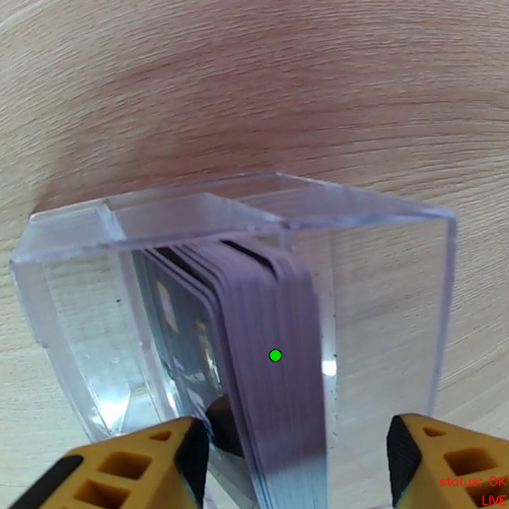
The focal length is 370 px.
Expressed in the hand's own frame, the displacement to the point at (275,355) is 0.6 centimeters to the left, 3.7 centimeters up and 0.6 centimeters back.
